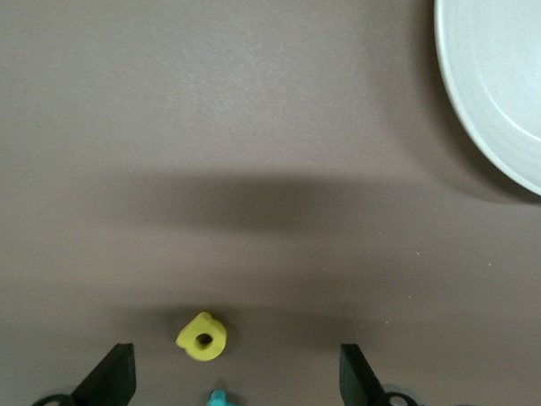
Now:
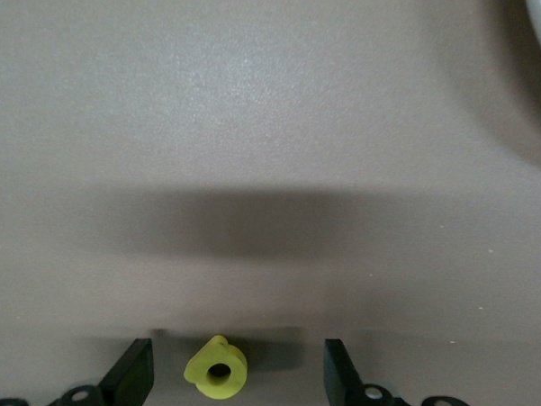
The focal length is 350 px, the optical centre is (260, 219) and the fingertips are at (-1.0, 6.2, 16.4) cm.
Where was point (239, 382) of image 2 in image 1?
[219, 348]
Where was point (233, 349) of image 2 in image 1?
[216, 323]
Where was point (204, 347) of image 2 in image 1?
[193, 320]
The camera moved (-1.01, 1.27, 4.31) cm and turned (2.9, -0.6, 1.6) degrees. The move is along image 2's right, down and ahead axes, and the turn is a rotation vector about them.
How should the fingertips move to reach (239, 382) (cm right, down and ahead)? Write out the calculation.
In image 1: (219, 348)
Lens distortion: small
Corrected for the turn = (219, 348) rotated by (-2.9, 0.6, -1.6) degrees = (226, 369)
Disparity in x = 226 − 239 = -13 px
Pixels from centre = 226 − 260 = -34 px
Depth = (focal length × move right − pixels from centre × move ahead) / disparity = (350 × (-1.01) − (-34) × 4.31) / (-13) = (-353.5 − (-146.54)) / (-13) = -206.96 / (-13) = 15.9 cm
Right of the camera = (x − centre x) × depth / focal length = (239 − 260) × 15.9 / 350 = -1.0 cm
Down from the camera = (y − centre y) × depth / focal length = (382 − 219) × 15.9 / 350 = 7.4 cm
From the fingertips = (right, down, depth) − fingertips = (-1.0, 7.4, 15.9) − (-1.0, 6.2, 16.4) = (0.0, 1.2, -0.5) cm
Between the fingers? maybe
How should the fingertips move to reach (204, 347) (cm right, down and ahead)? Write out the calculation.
In image 1: (193, 320)
Lens distortion: small
Corrected for the turn = (193, 320) rotated by (-2.9, 0.6, -1.6) degrees = (199, 341)
Disparity in y = 341 − 347 = -6 px, too small to triangulate
Depth ≈ 16.0 cm
Right of the camera = (x − centre x) × depth / focal length = (204 − 260) × 16.0 / 350 = -2.6 cm
Down from the camera = (y − centre y) × depth / focal length = (347 − 219) × 16.0 / 350 = 5.9 cm
From the fingertips = (right, down, depth) − fingertips = (-2.6, 5.9, 16.0) − (-1.0, 6.2, 16.4) = (-1.6, -0.3, -0.4) cm
Between the fingers? yes
